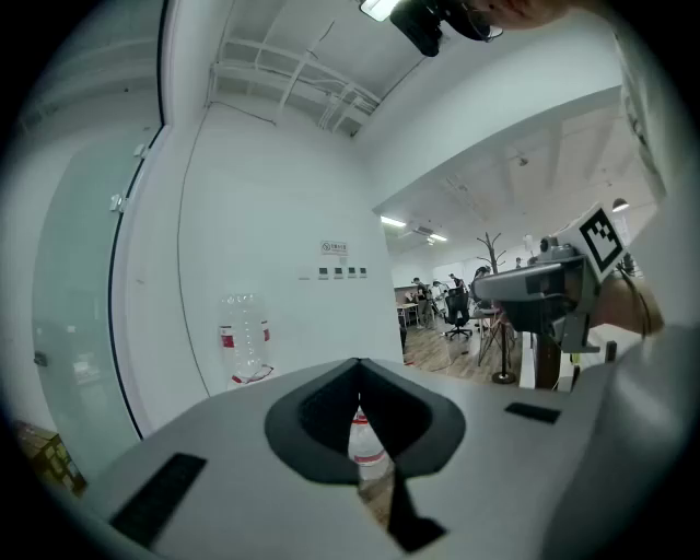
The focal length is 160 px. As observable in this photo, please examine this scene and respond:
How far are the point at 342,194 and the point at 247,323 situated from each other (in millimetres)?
1406

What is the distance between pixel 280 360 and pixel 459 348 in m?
3.19

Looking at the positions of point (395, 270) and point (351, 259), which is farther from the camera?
point (395, 270)

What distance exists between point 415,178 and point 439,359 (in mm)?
2718

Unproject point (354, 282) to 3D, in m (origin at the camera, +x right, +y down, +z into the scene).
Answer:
(0.016, 0.024, 1.415)

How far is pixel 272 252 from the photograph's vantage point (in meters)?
1.04

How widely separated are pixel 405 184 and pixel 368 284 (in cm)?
102.2

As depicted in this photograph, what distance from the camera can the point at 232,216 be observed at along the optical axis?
0.90 metres

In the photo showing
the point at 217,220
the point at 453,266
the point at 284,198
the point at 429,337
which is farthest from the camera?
the point at 453,266

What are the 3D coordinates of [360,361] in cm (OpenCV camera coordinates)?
(0.5, 5.4, 10.2)

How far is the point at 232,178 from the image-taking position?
3.001 ft

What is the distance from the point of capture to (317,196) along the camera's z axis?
1.34m

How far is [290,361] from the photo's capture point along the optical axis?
977 mm

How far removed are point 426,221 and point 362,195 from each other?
13.247 feet

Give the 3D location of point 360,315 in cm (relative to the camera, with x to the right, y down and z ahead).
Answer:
(6.3, 30.5, 138.7)

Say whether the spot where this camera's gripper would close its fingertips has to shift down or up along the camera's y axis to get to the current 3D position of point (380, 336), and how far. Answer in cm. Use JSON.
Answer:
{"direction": "down", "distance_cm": 47.2}

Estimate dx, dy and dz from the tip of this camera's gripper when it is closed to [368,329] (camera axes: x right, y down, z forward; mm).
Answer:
(124, 384, 1297)

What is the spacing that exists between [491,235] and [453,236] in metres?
1.46

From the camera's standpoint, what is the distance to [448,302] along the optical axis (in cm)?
351.2

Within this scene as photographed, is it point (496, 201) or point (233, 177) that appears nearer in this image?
point (233, 177)

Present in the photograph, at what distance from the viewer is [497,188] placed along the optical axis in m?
3.26

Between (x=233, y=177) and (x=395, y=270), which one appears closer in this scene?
(x=233, y=177)

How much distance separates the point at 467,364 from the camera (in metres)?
2.02

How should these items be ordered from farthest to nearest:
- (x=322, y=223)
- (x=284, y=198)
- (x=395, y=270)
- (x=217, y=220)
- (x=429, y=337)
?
(x=395, y=270) → (x=429, y=337) → (x=322, y=223) → (x=284, y=198) → (x=217, y=220)

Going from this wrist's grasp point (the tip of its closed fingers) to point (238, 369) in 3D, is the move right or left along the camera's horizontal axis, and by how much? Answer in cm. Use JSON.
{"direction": "left", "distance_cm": 55.3}

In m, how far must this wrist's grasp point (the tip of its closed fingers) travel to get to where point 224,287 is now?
1.04

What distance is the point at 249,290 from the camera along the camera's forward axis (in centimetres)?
91.3
